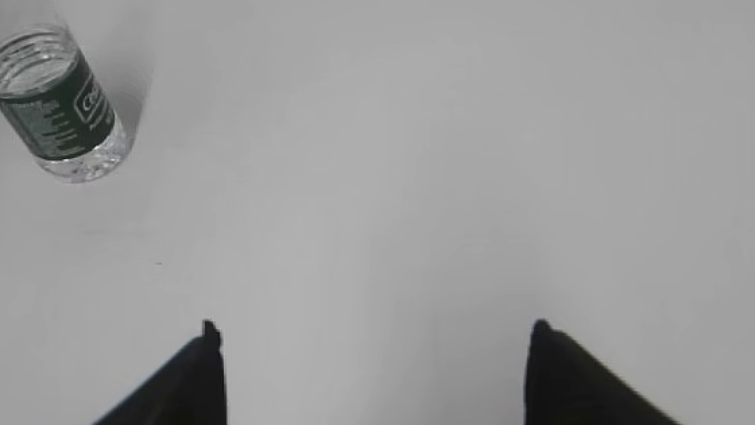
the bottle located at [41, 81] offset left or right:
18.9cm left
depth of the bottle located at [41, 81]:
38.9cm
